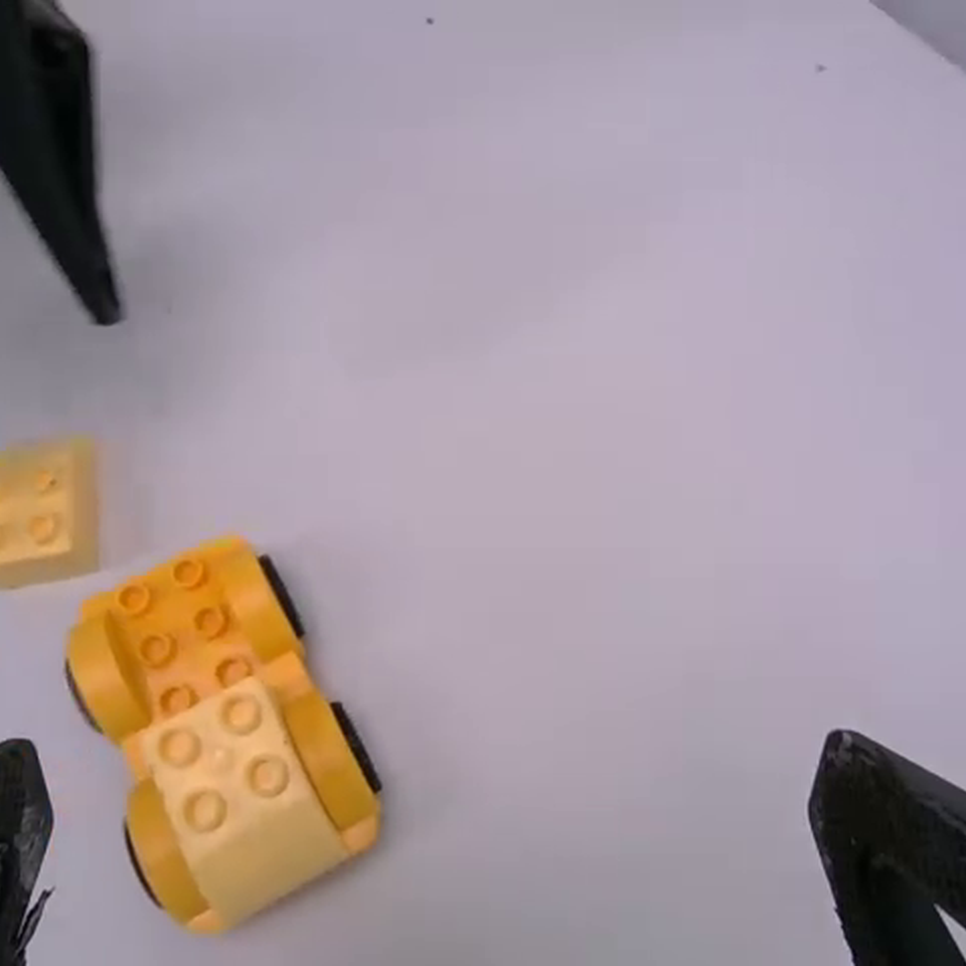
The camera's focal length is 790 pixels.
Q1. If something were placed exactly halfway between the black wheel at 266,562 and the block at 33,498, would it appear to the left of the black wheel?
A1. yes

Q2. If the image were rotated 180 degrees in its own plane, which side of the block at 33,498 would the black wheel be on, right or left?
A2. left

